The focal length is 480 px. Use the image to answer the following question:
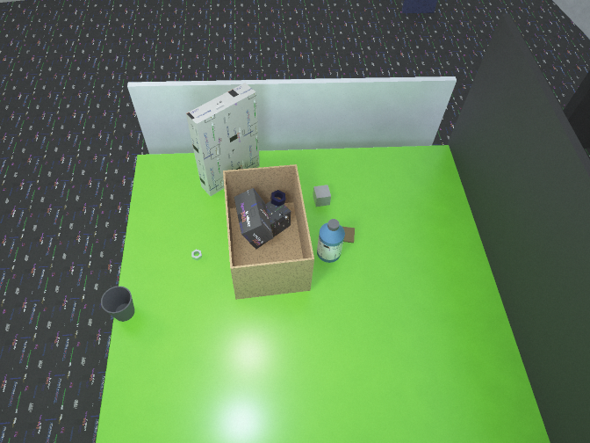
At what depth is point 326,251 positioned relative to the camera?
50.91 inches

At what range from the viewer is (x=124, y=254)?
1.333 metres

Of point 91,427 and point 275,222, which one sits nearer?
point 275,222

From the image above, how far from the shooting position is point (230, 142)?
1346mm

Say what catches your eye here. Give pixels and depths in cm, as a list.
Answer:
- cube (321, 195): 141.3 cm
- box (253, 217): 122.5 cm
- bottle (330, 241): 125.2 cm

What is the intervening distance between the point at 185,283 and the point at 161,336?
15.2cm

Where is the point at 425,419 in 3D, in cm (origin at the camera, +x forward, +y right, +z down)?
(111.0, 30.3, 46.1)

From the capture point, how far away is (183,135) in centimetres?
168.5

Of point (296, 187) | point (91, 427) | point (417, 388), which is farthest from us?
point (91, 427)

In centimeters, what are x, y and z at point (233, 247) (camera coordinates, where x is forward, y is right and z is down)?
(135.2, -17.2, 7.3)

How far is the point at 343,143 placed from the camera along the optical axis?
69.92 inches

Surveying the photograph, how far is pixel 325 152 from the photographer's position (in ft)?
5.146

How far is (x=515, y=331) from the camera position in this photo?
121.9 cm

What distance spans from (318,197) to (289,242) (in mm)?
161

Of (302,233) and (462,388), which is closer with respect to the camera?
(462,388)

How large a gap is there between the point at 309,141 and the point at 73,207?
1140 mm

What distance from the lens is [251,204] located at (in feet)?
4.103

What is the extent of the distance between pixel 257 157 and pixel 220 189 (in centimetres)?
15.0
